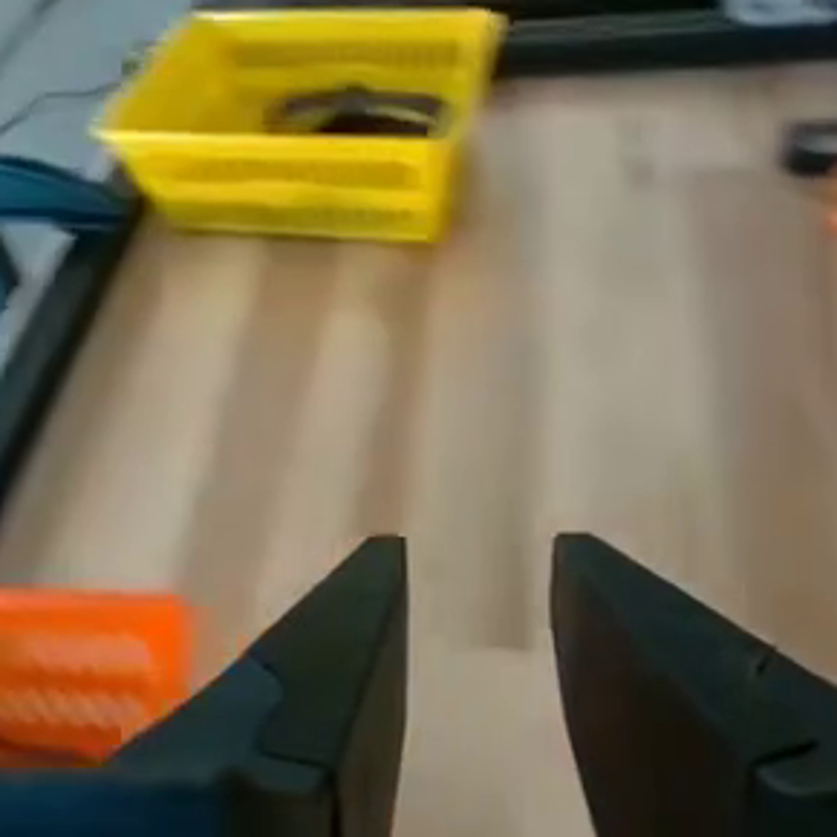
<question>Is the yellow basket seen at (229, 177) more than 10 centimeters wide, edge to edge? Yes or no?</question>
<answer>yes</answer>
